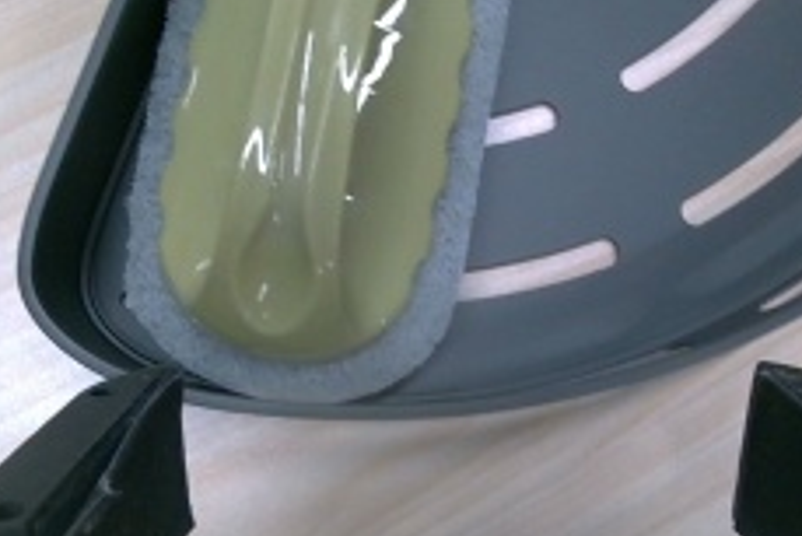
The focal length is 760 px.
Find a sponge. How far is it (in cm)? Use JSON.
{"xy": [292, 271], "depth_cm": 16.2}
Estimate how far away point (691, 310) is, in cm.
20.8
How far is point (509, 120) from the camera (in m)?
0.21
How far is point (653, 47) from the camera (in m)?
0.21
